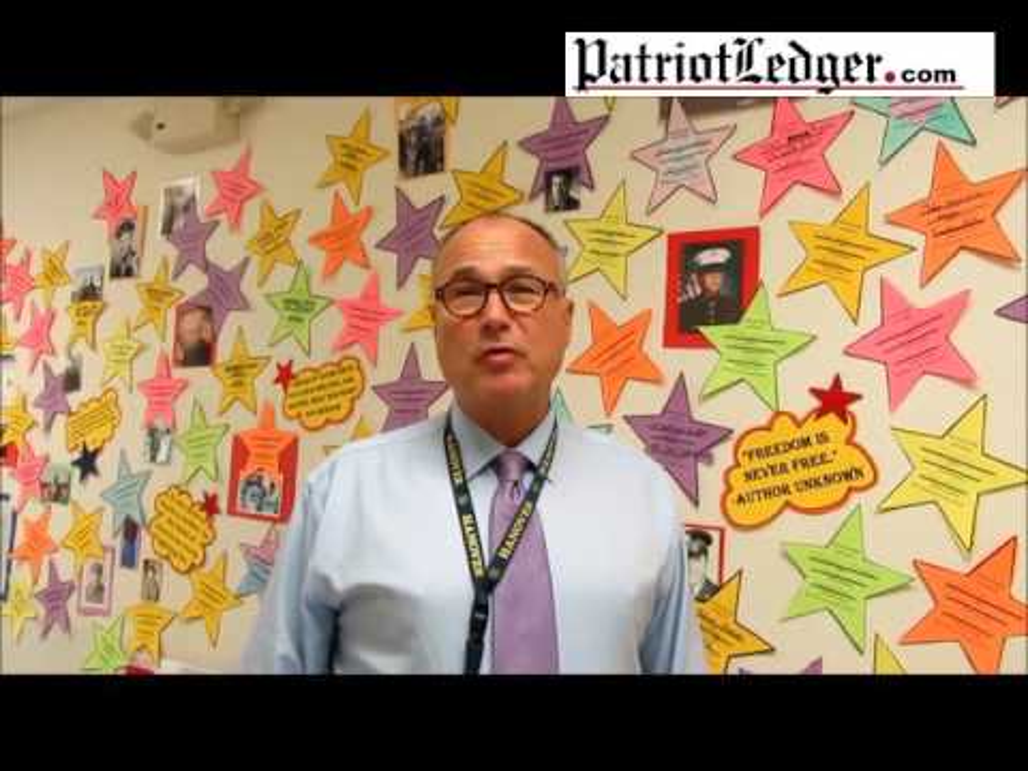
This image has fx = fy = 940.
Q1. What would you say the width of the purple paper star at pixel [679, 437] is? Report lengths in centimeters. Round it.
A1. It measures about 15 centimeters.

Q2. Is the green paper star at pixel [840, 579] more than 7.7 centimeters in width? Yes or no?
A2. Yes

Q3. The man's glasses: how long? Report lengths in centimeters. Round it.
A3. About 15 centimeters.

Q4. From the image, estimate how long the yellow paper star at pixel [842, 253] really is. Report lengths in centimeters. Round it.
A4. 19 centimeters, roughly.

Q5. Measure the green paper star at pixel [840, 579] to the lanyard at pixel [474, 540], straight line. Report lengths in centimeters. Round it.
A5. approx 54 centimeters

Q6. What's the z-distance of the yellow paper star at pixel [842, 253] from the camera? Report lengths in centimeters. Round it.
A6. That's 134 centimeters.

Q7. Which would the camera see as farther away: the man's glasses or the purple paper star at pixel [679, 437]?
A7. Looks like the purple paper star.

